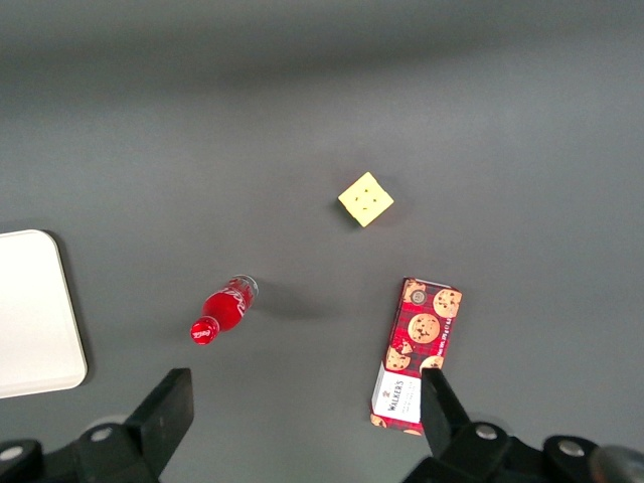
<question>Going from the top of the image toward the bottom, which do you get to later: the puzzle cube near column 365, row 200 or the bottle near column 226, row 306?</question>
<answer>The bottle</answer>
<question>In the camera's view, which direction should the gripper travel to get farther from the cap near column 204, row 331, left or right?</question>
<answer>Right</answer>
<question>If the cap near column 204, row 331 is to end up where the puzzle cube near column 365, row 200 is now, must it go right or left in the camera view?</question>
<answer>Right</answer>
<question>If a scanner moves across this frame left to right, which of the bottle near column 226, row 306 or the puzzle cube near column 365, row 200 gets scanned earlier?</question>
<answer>The bottle</answer>
